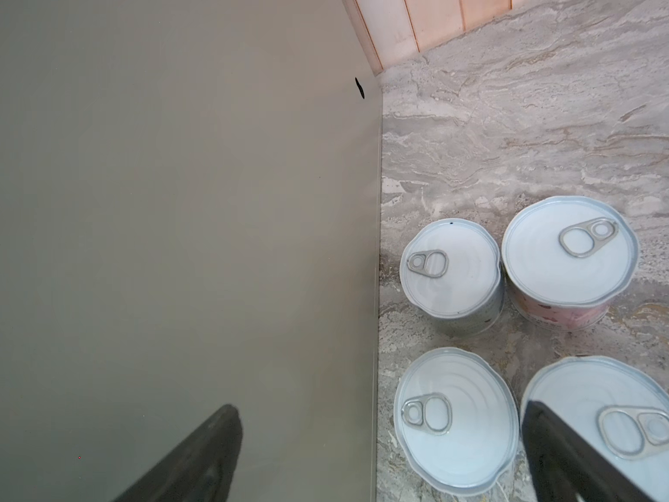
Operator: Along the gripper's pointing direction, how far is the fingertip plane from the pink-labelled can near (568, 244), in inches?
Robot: 4.3
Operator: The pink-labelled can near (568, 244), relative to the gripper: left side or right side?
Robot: right
